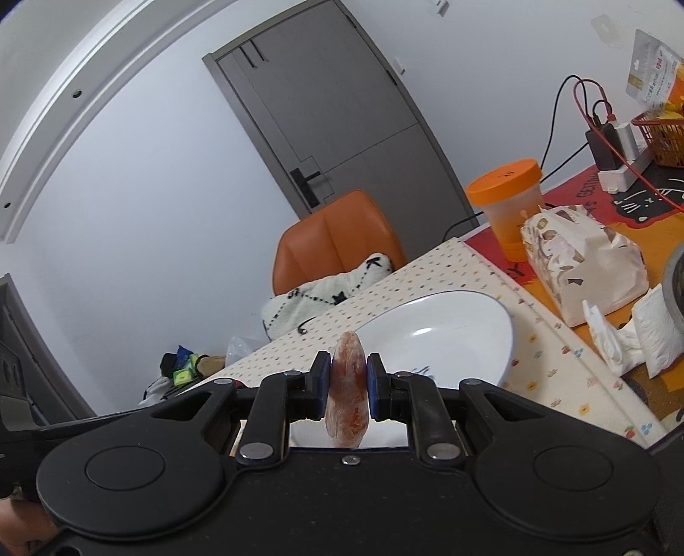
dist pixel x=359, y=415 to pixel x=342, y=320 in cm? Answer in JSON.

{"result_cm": 37.2}

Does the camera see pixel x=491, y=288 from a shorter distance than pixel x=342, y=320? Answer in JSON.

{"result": true}

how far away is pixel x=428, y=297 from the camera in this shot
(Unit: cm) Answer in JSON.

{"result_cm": 31.3}

